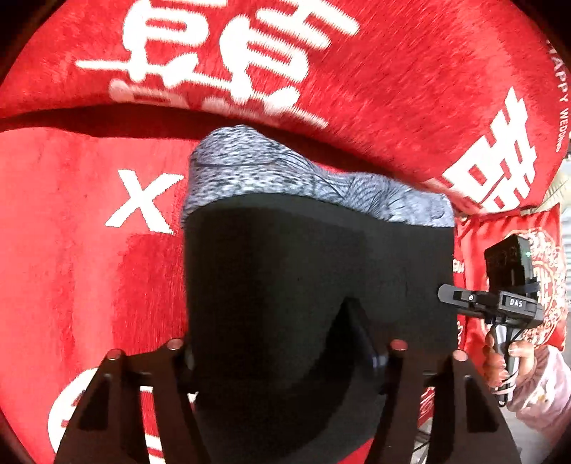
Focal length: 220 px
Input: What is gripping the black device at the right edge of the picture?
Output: A person's hand
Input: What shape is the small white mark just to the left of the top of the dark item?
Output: It is shaped like an X.
Input: what depth is the spot at pixel (111, 324) at
Measure in mm.
Output: 118 millimeters or so.
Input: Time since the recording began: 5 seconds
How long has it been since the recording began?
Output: 5 seconds
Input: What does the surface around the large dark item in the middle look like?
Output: Red with white markings
